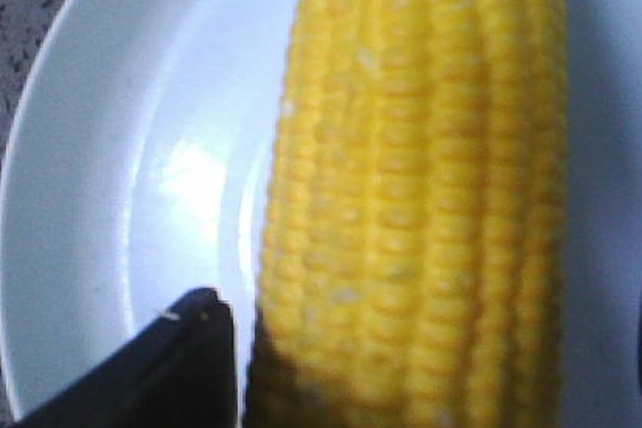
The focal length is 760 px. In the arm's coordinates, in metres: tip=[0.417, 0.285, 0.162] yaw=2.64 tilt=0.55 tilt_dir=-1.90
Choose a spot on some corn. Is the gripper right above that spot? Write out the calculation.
Corn: at (403, 391)
Where the gripper would land: (446, 338)
Gap right in the picture ≈ -0.005 m
Gap up in the picture ≈ -0.006 m
Picture right, in the arm's axes = (cos(yaw), sin(yaw)) = (cos(2.64), sin(2.64)) = (-0.877, 0.481)
Picture up, in the arm's axes = (-sin(yaw), cos(yaw)) = (-0.481, -0.877)
Move = gap right × picture right + gap up × picture up = -0.005 × (-0.877, 0.481) + (-0.006) × (-0.481, -0.877) = (0.007, 0.003) m
Goal = tip + move = (0.417, 0.285) + (0.007, 0.003) = (0.424, 0.288) m
Length of the move = √(0.007² + 0.003²) = 0.008 m
Lined up (within 0.02 m)? 0.008 < 0.02, so yes
